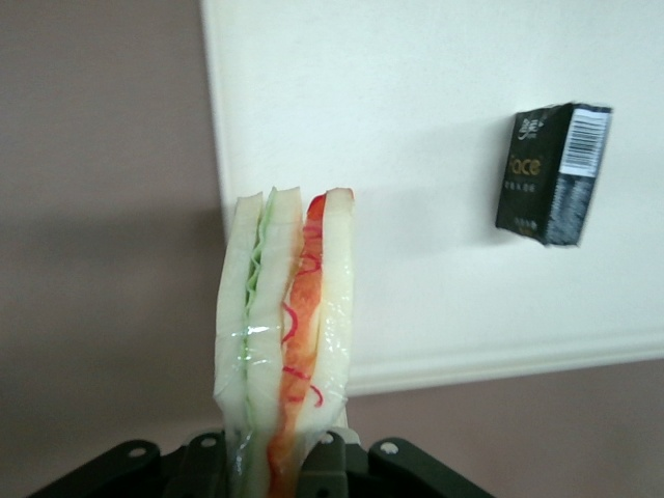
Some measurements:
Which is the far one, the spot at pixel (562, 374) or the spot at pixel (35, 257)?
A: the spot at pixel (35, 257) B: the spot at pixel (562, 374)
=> B: the spot at pixel (562, 374)
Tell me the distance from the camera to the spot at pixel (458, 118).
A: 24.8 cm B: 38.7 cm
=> A: 24.8 cm
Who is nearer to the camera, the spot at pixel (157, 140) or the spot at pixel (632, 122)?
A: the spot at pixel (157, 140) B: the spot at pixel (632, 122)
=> A: the spot at pixel (157, 140)
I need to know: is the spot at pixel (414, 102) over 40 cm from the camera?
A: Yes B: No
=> B: No
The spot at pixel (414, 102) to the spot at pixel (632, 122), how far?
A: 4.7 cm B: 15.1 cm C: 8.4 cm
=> B: 15.1 cm
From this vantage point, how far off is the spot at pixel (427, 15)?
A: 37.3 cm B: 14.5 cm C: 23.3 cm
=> C: 23.3 cm
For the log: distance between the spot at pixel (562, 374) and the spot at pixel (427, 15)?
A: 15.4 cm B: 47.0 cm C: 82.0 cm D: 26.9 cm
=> D: 26.9 cm
